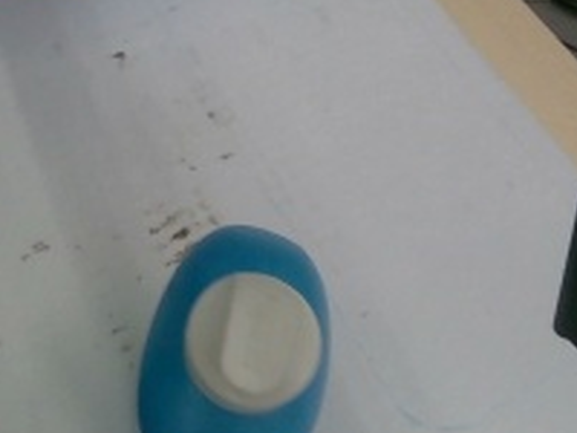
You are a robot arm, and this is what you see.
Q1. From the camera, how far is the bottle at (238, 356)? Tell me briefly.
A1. About 14.0 cm from the camera.

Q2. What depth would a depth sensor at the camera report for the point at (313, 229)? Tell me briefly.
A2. Around 38.6 cm.

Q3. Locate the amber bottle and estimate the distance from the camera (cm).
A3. The camera can't see the amber bottle from here.

